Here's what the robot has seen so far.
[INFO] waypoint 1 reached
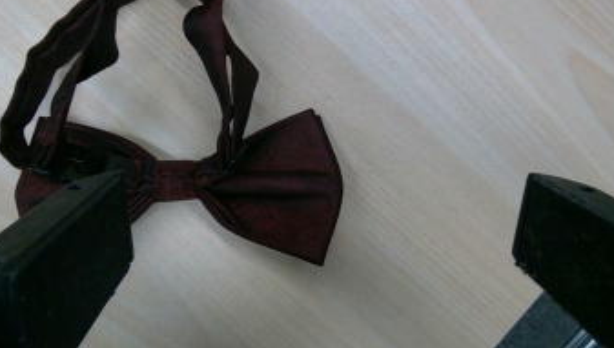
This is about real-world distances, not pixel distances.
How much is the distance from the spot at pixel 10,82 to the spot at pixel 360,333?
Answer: Roughly 17.8cm.
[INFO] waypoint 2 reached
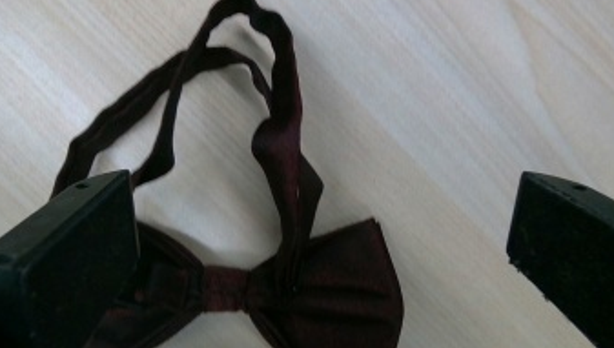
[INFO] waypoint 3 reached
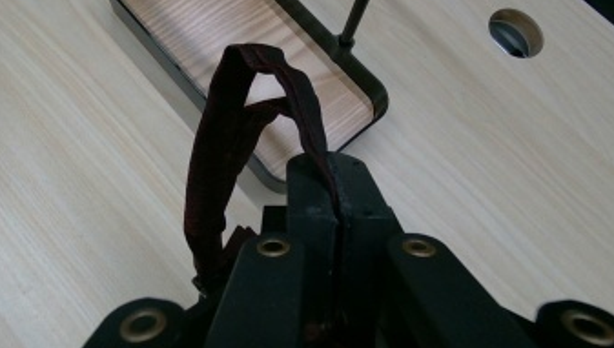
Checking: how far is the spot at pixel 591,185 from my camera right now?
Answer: Roughly 30.6cm.
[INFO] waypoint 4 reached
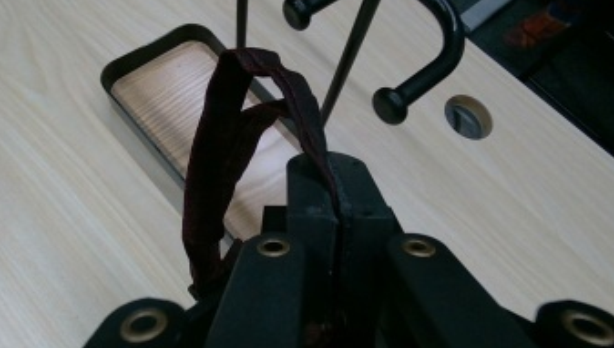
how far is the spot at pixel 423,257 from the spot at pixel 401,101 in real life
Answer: Roughly 6.9cm.
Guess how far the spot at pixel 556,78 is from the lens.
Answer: Roughly 135.7cm.
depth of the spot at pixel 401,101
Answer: Roughly 12.9cm.
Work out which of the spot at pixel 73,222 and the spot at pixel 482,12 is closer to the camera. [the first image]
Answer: The spot at pixel 73,222.
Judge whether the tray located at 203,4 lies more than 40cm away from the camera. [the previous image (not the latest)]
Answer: No.
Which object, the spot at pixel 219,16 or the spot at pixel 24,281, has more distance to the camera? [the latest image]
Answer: The spot at pixel 219,16.
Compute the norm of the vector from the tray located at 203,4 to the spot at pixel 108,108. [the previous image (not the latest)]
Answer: Roughly 10.1cm.
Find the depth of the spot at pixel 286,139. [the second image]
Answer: Roughly 11.2cm.
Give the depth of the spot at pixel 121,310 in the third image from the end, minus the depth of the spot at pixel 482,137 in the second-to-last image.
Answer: -17.2cm.
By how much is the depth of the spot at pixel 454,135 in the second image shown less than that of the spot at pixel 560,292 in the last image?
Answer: 17.7cm.
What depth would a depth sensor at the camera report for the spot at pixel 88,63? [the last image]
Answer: Roughly 32.5cm.
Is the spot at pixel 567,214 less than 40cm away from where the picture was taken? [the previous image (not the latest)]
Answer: Yes.
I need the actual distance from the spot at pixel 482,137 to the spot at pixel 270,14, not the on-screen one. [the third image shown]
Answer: Roughly 18.2cm.
